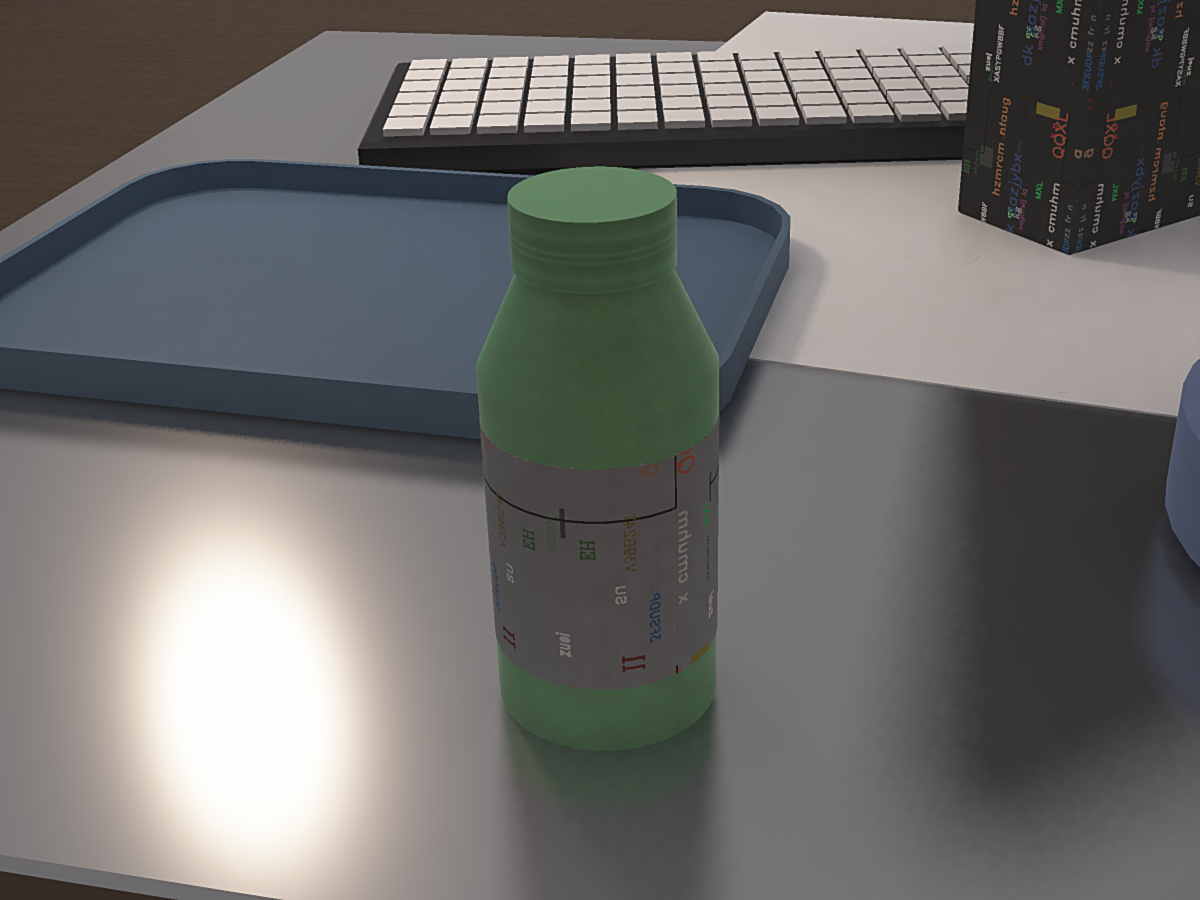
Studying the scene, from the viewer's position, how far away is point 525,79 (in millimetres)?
691

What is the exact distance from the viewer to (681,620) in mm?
294

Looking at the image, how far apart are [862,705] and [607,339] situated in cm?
10.0

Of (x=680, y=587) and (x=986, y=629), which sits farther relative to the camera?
(x=986, y=629)

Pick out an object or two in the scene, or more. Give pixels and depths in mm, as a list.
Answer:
- keyboard (673, 110): 631 mm
- tray (324, 290): 507 mm

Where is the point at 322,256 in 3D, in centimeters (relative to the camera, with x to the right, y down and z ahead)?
(-9.7, -6.7, 53.5)

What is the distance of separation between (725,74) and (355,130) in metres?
0.166

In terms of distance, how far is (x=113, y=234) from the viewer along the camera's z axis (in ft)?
1.839

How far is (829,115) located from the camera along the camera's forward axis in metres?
0.619

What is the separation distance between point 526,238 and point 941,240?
1.007 feet

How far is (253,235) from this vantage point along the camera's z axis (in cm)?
55.5

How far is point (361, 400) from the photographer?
422 millimetres

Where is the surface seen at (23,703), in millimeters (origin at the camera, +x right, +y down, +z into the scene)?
(-121, 53, 321)

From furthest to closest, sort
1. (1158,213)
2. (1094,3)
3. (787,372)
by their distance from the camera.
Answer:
(1158,213) → (1094,3) → (787,372)

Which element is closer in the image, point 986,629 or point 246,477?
point 986,629

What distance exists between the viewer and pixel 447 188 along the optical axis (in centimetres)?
58.1

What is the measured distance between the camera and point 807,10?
4.222 m

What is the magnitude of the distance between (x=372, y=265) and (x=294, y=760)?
0.841 ft
